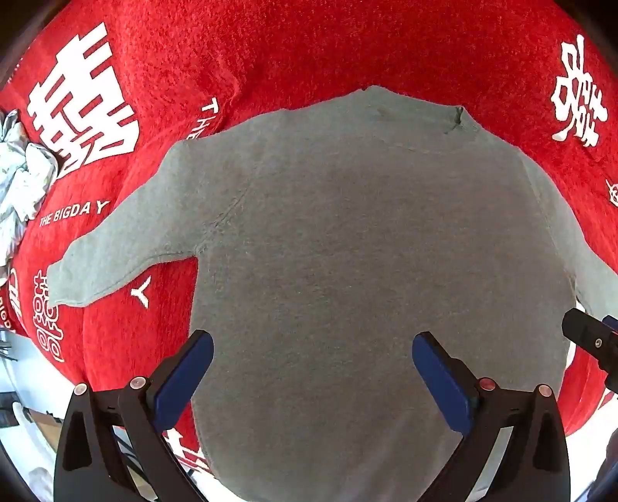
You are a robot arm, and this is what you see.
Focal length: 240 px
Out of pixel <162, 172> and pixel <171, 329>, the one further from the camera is pixel <162, 172>.
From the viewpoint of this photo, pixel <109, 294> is 21.2 centimeters away.
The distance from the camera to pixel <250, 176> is 21.4 centimeters.
